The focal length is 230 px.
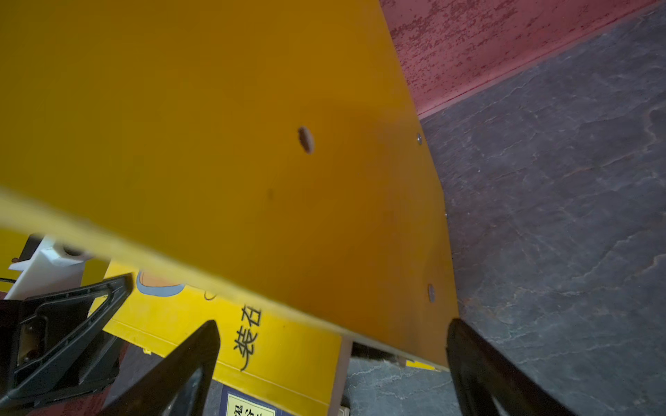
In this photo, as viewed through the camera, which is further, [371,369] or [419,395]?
[371,369]

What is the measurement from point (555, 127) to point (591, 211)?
114 millimetres

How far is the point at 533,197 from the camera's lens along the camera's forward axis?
26.6 cm

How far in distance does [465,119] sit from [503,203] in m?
0.15

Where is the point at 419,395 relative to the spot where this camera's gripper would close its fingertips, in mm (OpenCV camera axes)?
(92, 131, 140)

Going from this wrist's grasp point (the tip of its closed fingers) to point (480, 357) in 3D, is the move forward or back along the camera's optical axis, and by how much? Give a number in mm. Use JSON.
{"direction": "back", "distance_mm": 23}

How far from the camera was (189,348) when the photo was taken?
7.9 cm

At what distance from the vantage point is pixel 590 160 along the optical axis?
0.26 metres

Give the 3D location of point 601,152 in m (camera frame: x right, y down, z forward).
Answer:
(0.294, -0.050, 0.252)

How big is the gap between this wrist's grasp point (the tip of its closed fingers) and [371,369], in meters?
0.22

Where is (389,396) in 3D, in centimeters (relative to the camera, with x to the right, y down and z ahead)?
(6.3, 19.2, 24.7)

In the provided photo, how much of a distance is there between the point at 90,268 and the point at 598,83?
60.7 centimetres

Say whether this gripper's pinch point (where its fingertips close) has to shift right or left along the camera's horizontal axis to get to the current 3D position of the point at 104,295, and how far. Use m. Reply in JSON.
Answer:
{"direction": "left", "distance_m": 0.177}

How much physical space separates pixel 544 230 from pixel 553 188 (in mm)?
51

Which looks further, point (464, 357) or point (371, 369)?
point (371, 369)

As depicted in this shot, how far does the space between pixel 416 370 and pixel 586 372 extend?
134mm

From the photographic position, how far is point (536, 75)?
0.34 meters

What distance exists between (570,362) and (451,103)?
0.35m

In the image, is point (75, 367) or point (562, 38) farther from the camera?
point (562, 38)

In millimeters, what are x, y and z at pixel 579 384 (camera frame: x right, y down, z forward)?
(199, 136, 186)

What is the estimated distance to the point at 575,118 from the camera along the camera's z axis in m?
0.28

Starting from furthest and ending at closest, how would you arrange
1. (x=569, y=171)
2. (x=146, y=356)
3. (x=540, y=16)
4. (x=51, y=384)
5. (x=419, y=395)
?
(x=146, y=356), (x=540, y=16), (x=569, y=171), (x=419, y=395), (x=51, y=384)

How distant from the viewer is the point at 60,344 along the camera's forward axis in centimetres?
16.3

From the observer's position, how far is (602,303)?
0.656ft

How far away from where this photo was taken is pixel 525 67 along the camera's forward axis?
35.5 cm

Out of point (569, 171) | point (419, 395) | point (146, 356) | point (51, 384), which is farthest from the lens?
point (146, 356)

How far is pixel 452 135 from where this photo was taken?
368 mm
